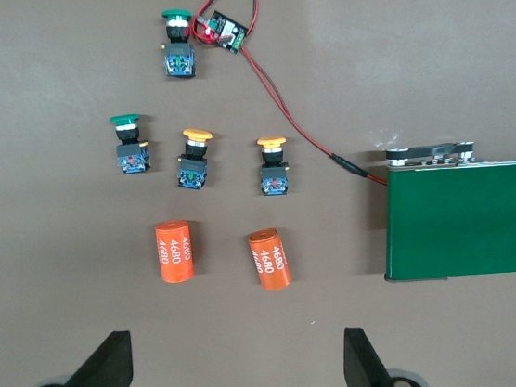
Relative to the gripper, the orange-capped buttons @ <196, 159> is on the left.
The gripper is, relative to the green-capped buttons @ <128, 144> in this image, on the right.
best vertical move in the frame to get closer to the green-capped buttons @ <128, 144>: up
